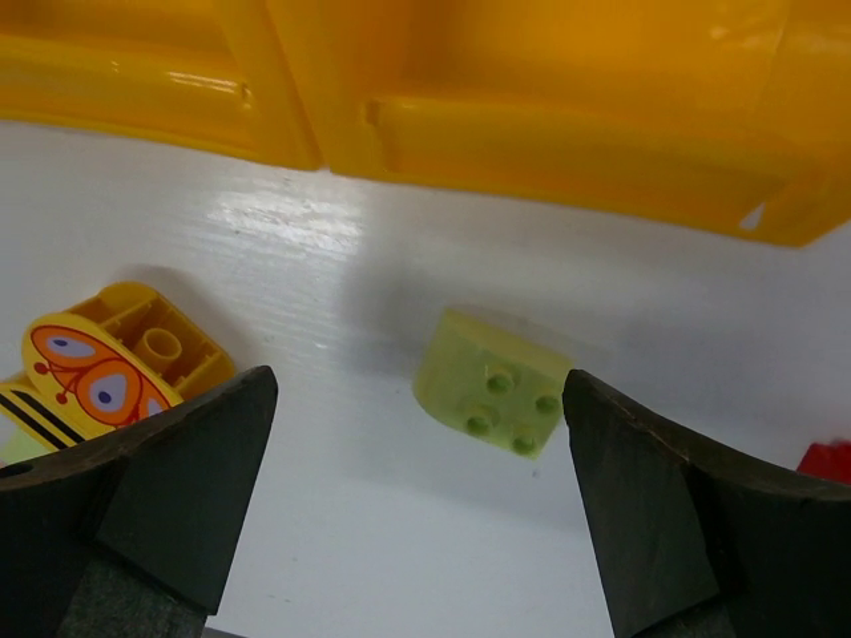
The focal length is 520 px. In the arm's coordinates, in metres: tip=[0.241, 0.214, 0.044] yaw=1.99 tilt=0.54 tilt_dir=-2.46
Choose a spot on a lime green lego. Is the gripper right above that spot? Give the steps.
Lime green lego: at (486, 382)
Where the gripper would land: (433, 344)
Gap right in the image ≈ 0.019 m
Gap up in the image ≈ -0.006 m
Image right, in the arm's axes = (cos(yaw), sin(yaw)) = (cos(1.99), sin(1.99)) = (-0.407, 0.913)
Image up, in the arm's axes = (-sin(yaw), cos(yaw)) = (-0.913, -0.407)
Move = gap right × image right + gap up × image up = 0.019 × (-0.407, 0.913) + (-0.006) × (-0.913, -0.407) = (-0.002, 0.020) m
New position = tip + move = (0.241, 0.214) + (-0.002, 0.020) = (0.239, 0.234) m
Distance to move = √((-0.002)² + 0.020²) = 0.02010 m
Lined up (within 0.02 m)? 0.02010 ≥ 0.02, so no
